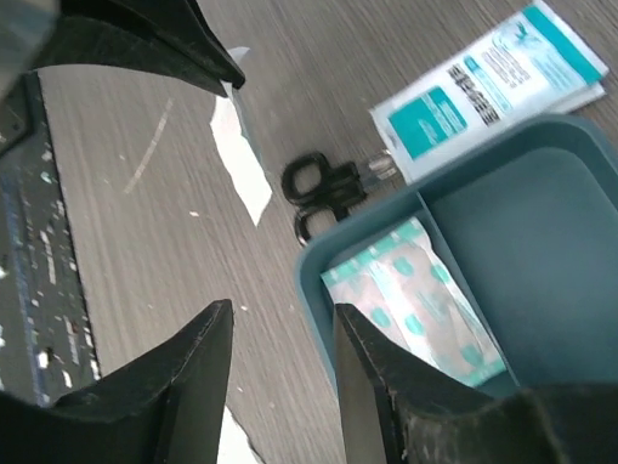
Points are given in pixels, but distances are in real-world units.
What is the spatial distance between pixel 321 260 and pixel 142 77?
0.23m

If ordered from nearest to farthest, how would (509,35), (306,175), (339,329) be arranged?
(339,329), (509,35), (306,175)

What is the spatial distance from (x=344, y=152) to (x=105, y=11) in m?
0.16

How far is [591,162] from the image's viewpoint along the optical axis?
22.1 centimetres

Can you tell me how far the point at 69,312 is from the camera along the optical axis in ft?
1.18

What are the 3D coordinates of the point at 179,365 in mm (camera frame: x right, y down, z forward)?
(-25, 26, 91)

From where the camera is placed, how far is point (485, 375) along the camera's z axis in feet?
0.74

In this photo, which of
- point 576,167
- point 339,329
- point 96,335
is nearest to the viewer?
point 339,329

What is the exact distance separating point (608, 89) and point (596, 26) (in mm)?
35

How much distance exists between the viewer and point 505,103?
24.2cm

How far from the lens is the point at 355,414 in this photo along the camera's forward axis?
10.4cm

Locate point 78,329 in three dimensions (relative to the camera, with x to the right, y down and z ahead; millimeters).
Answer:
(-176, 75, 352)

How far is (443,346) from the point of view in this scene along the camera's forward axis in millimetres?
236

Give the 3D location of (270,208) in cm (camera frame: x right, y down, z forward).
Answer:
(-2.5, -1.5, 30.3)

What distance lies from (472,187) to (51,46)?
0.20 meters

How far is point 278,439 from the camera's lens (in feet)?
0.87

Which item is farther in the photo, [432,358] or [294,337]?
[294,337]

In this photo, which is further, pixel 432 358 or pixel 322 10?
pixel 322 10

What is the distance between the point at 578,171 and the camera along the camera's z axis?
0.762ft

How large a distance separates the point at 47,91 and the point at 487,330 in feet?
1.40

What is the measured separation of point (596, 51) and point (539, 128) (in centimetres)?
5.8

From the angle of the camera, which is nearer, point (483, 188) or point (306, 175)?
point (483, 188)

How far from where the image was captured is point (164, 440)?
6.9 centimetres
